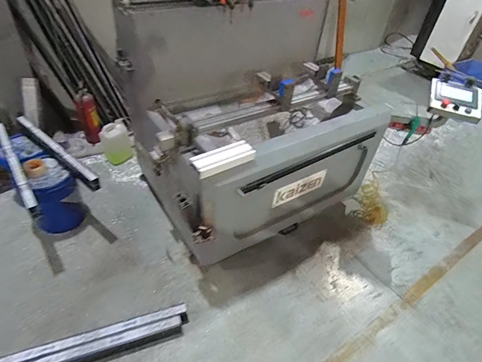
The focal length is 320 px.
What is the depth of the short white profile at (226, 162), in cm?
133.8
